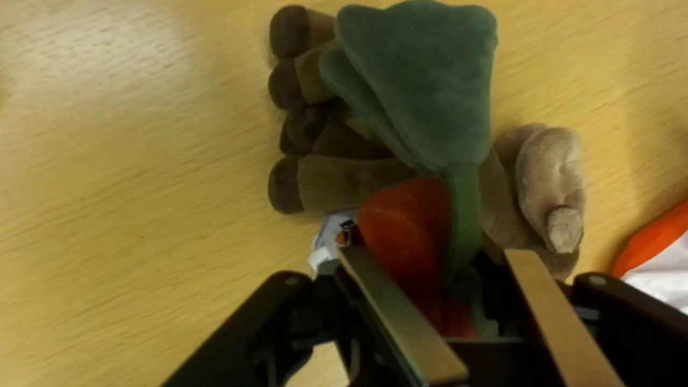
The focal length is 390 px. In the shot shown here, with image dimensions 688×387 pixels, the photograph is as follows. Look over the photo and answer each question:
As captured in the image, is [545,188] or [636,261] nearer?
[545,188]

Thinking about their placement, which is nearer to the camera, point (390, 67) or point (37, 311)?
point (390, 67)

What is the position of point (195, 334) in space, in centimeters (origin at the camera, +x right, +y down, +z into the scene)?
(-8.8, 8.2, 23.2)

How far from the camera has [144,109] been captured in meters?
0.218

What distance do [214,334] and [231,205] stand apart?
14.5cm

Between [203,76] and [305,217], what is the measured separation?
0.326ft

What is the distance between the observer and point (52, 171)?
212 millimetres

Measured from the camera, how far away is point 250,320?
9.6cm

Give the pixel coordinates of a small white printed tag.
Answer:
(332, 235)

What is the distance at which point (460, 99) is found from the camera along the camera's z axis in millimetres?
144

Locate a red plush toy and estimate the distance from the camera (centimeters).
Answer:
(402, 226), 13.0 centimeters

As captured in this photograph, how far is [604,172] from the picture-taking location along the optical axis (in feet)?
0.886

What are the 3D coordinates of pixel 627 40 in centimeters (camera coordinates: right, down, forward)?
(19.0, -10.4, 26.5)

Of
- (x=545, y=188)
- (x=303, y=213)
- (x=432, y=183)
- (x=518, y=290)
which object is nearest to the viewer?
(x=518, y=290)

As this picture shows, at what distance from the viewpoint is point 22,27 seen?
204 mm

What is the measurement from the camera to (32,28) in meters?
0.205

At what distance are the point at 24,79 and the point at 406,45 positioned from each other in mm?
199

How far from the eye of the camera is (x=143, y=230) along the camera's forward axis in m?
0.223

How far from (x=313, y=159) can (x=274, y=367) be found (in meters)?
0.124
